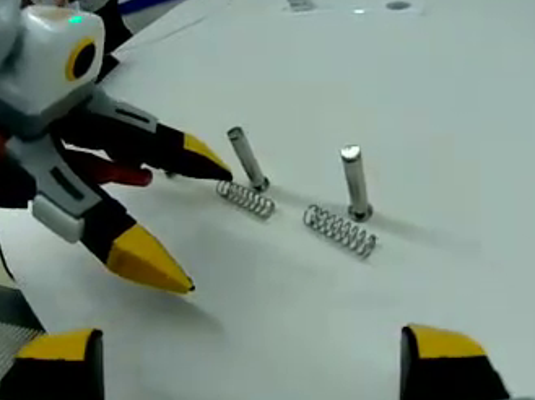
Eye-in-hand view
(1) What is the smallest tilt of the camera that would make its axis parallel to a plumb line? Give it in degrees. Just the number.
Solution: 44
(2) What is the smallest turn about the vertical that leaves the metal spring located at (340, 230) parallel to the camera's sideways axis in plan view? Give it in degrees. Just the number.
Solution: 44
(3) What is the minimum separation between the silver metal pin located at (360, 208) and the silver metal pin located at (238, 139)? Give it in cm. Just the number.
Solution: 7.3
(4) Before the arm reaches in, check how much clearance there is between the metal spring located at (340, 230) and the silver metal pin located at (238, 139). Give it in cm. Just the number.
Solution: 4.5
